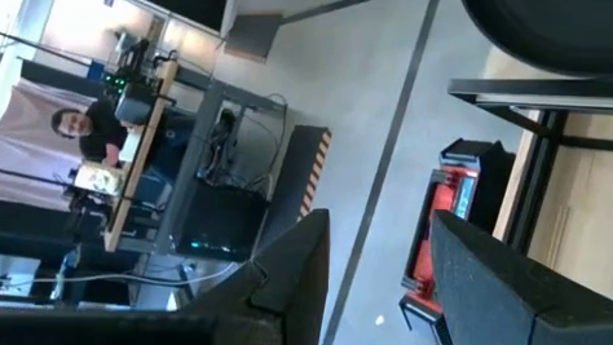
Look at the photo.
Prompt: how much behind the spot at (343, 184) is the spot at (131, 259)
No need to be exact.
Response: 1.2 m.

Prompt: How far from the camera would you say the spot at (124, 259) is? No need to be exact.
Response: 3.5 m.

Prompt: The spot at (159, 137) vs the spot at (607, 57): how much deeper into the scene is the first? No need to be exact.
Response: 2.8 m.

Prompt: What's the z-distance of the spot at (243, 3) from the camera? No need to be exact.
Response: 4.9 m.

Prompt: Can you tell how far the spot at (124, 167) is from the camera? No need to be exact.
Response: 2.9 m.

